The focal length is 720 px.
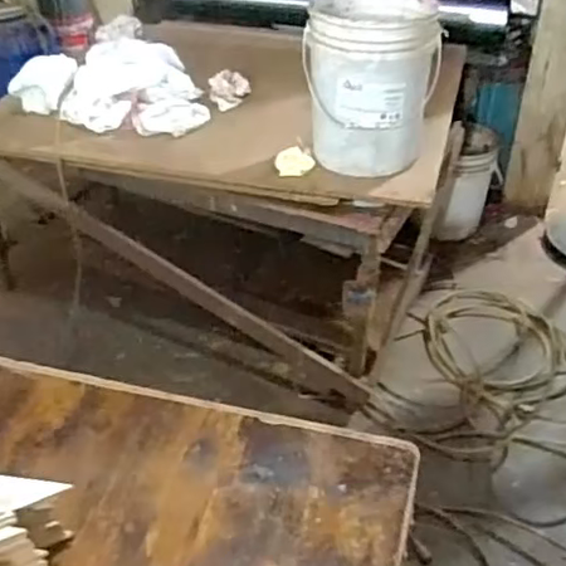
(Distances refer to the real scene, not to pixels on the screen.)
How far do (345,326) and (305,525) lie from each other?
1091 mm

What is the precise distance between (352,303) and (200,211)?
1.517 feet

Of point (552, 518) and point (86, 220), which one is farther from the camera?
point (86, 220)

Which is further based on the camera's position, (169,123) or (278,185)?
(169,123)

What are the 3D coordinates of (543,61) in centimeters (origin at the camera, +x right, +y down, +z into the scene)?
(90.7, -77.3, 251.6)

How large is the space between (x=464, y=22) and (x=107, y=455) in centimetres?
211.4

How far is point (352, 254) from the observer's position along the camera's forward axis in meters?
1.723

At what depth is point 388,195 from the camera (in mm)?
1666

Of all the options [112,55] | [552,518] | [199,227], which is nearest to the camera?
[552,518]

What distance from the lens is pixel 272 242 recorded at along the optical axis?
1.845m

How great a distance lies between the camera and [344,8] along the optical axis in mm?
1731

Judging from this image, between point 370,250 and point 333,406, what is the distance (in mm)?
423

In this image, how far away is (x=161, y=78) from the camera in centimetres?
206.0

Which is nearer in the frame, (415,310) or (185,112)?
(185,112)

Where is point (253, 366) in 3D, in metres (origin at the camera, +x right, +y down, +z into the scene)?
(-0.080, 0.226, 1.956)

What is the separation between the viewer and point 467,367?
6.911ft

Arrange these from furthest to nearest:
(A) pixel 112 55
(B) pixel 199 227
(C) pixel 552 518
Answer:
(A) pixel 112 55 → (B) pixel 199 227 → (C) pixel 552 518

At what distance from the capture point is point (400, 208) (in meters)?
1.672

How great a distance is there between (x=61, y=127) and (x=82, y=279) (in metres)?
0.434

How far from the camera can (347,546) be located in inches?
27.63

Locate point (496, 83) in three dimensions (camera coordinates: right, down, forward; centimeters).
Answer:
(75.3, -70.5, 255.6)

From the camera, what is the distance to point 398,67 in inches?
62.77

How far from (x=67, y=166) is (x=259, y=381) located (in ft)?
2.505
